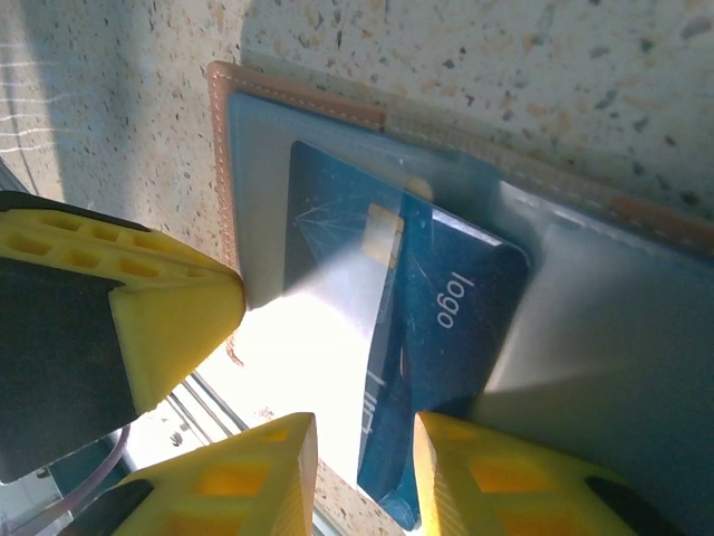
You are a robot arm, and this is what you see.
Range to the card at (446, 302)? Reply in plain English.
The card at (446, 302) lies at roughly 77mm from the camera.
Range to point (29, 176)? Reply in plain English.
Point (29, 176) lies at roughly 359mm from the camera.
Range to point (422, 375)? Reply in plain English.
Point (422, 375) lies at roughly 88mm from the camera.
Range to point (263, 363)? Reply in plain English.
Point (263, 363) lies at roughly 153mm from the camera.
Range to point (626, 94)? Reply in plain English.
Point (626, 94) lies at roughly 57mm from the camera.
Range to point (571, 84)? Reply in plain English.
Point (571, 84) lies at roughly 62mm from the camera.
